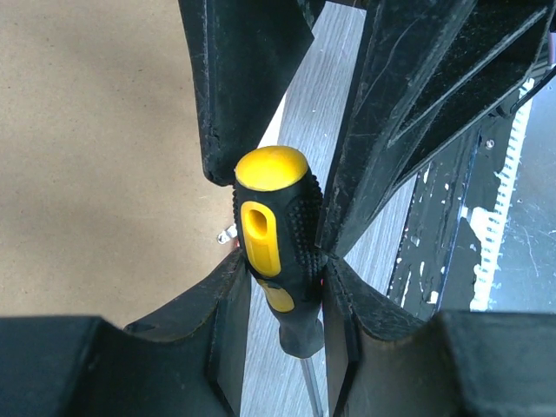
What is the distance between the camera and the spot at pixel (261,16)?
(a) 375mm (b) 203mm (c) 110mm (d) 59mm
(c)
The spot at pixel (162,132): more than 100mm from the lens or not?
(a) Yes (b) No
(a)
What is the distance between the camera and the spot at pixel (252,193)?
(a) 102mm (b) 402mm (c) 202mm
(a)
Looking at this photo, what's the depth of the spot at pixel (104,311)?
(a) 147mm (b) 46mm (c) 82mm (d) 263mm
(d)
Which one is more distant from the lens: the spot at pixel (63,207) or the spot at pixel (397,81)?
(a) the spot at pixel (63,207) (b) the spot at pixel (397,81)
(a)
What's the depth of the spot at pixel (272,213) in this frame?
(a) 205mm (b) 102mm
(b)
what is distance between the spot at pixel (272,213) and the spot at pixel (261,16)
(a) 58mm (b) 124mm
(a)
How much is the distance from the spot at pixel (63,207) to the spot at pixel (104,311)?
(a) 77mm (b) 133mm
(a)
